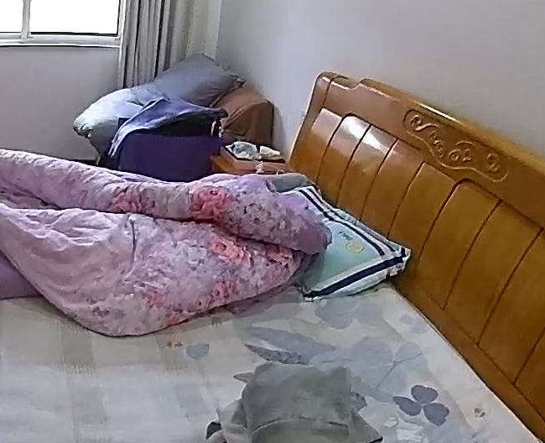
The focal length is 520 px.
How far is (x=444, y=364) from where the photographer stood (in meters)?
1.355

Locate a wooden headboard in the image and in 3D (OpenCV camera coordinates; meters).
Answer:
(479, 237), at (0.611, 0.026, 1.434)

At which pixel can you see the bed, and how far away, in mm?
(43, 430), 847 mm

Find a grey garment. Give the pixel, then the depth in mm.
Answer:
(303, 414), 799 mm

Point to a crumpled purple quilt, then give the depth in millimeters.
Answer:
(59, 237), 1255 millimeters

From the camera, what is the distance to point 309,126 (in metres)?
2.301

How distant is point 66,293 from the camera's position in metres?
1.198

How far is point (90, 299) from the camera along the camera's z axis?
3.951 ft

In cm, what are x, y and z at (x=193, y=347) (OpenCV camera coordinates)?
(-18.6, 30.2, 120.7)

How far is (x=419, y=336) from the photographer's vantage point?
1.453 metres

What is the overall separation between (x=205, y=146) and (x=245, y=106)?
360 mm

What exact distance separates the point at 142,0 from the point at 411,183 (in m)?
2.338

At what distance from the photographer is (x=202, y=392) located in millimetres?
1072

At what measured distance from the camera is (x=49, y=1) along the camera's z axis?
10.110 feet

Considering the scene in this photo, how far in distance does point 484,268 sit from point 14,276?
1279 mm

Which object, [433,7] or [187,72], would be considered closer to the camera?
[433,7]

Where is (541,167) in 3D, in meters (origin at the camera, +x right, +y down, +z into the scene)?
(0.740, -0.169, 1.268)

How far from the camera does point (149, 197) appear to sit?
1485 millimetres

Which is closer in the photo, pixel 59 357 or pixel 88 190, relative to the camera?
pixel 59 357

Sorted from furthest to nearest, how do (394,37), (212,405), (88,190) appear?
(394,37), (88,190), (212,405)

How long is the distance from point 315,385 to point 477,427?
0.574 meters
